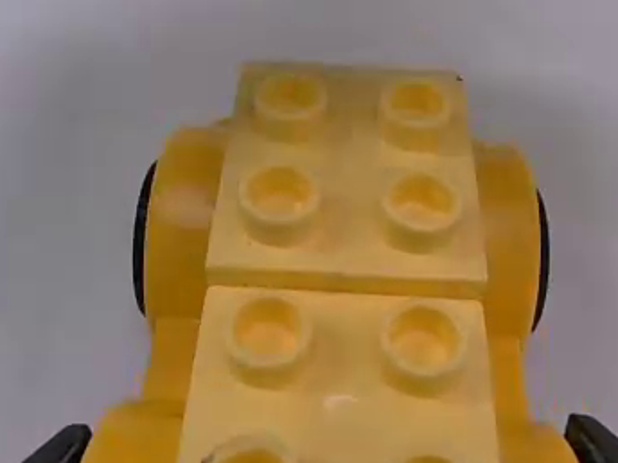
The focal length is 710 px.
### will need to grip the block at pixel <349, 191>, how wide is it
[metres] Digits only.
0.031

